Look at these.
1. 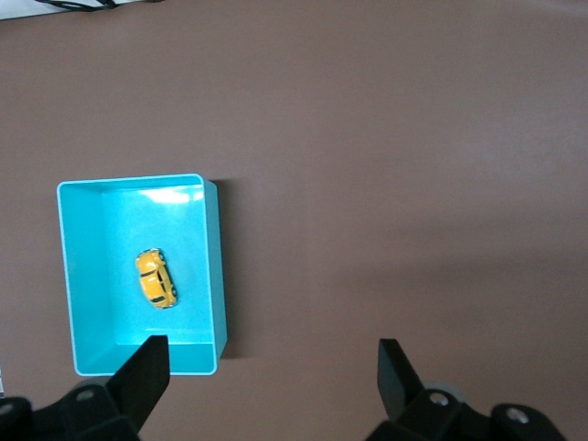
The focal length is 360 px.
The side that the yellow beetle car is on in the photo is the left.
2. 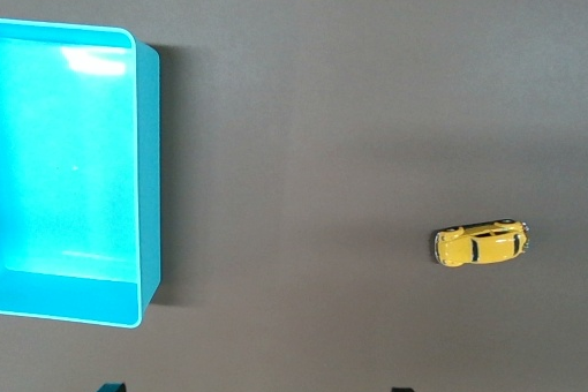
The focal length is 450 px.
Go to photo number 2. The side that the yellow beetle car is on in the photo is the right.
